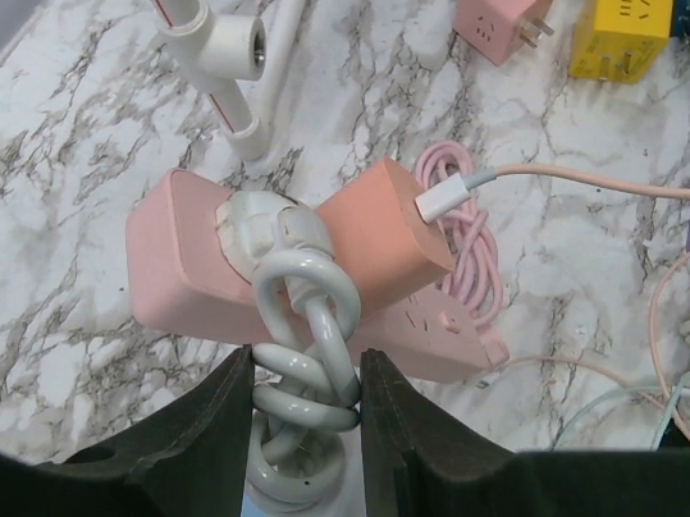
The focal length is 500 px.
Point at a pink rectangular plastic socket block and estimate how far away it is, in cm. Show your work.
Pixel: (493, 14)
Endpoints: (453, 25), (539, 25)
Span in the image = 539 - 453 = 86 px
True span ~ 7.6 cm
Distance = focal length * true span / span in the image = 500 * 7.6 / 86 = 44.2 cm
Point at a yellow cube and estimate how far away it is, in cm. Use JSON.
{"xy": [625, 23], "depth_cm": 39.5}
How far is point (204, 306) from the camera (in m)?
0.135
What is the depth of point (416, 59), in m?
0.471
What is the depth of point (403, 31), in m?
0.479
